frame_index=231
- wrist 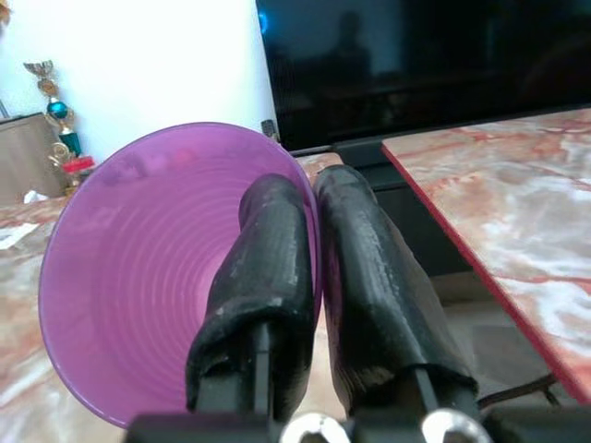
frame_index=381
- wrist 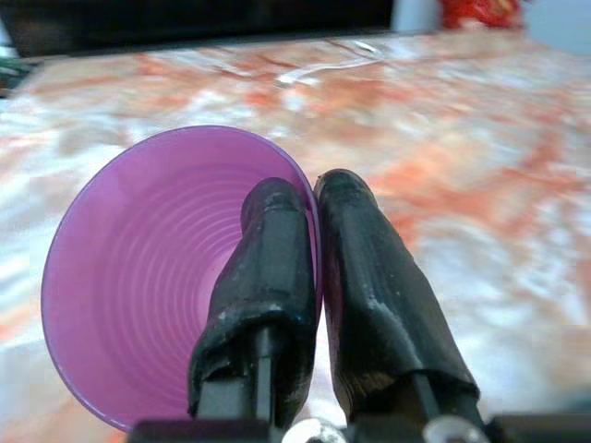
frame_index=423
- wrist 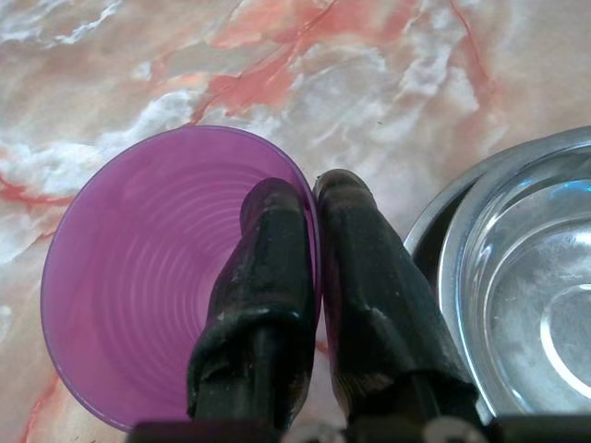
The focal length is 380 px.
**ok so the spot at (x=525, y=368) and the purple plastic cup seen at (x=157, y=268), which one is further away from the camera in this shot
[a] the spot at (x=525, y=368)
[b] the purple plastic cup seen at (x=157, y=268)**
[a] the spot at (x=525, y=368)

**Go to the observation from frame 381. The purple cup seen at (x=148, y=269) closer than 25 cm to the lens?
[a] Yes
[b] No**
[a] Yes

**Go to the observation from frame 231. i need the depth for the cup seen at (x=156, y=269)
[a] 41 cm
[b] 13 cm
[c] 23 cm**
[b] 13 cm

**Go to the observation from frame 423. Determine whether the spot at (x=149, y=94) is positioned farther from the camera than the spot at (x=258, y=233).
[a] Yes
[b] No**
[a] Yes

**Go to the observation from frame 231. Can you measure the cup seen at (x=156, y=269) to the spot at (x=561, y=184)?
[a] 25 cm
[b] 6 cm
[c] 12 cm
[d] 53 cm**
[d] 53 cm

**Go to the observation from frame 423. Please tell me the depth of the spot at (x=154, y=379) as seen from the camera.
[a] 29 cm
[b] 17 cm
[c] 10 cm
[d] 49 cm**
[c] 10 cm

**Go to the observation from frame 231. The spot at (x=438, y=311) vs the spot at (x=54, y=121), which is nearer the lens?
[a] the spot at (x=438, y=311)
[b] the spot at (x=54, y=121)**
[a] the spot at (x=438, y=311)

